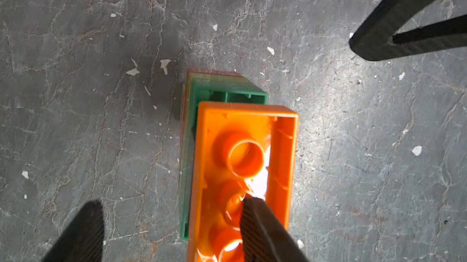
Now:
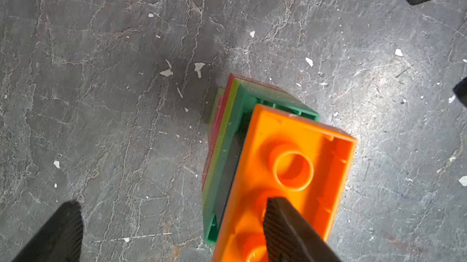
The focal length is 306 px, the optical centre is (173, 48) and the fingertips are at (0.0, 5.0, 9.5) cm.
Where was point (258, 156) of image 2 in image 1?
[212, 149]
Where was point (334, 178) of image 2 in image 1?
[285, 155]
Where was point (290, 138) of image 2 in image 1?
[240, 127]
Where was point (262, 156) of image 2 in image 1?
[215, 148]
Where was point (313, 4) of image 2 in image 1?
out of view
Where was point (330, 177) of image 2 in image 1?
[282, 155]
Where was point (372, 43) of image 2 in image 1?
[328, 28]
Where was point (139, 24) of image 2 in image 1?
[101, 25]
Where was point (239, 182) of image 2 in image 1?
[199, 176]
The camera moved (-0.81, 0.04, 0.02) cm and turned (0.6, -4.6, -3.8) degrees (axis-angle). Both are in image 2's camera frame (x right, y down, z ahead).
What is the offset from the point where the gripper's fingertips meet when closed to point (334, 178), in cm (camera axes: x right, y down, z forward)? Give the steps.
In image 1: (285, 155)
Lens distortion: small
Corrected for the turn = (285, 155) rotated by (-0.6, 4.6, 3.8) degrees = (306, 170)
Shift in x = 306 - 334 = -28 px
Pixels from centre = 306 - 173 = 133 px
Depth = (focal length * move right - pixels from centre * move ahead) / shift = (306 * (-0.81) - 133 * 0.02) / (-28) = (-247.86 - 2.66) / (-28) = -250.52 / (-28) = 8.9 cm
Right of the camera ≈ 4.7 cm
Down from the camera ≈ 3.6 cm
Offset = (right, down, depth) - fingertips = (4.7, 3.6, 8.9) - (0.0, 5.0, 9.5) = (4.7, -1.4, -0.6) cm
Would the fingertips close on that exact spot? maybe
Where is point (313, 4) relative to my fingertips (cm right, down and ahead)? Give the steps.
In image 1: out of view, so can't triangulate
Depth ≈ 22.1 cm
Right of the camera ≈ 10.2 cm
Down from the camera ≈ -3.0 cm
Offset = (right, down, depth) - fingertips = (10.2, -3.0, 22.1) - (0.0, 5.0, 9.5) = (10.2, -8.0, 12.6) cm
Would the fingertips close on that exact spot? no
